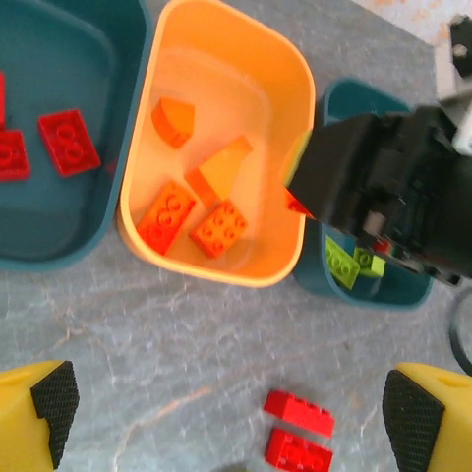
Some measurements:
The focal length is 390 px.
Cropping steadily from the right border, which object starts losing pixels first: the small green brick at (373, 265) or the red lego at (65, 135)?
The small green brick.
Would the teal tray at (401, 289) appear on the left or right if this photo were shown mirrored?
Left.
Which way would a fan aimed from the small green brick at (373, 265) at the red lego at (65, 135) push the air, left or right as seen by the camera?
Left.
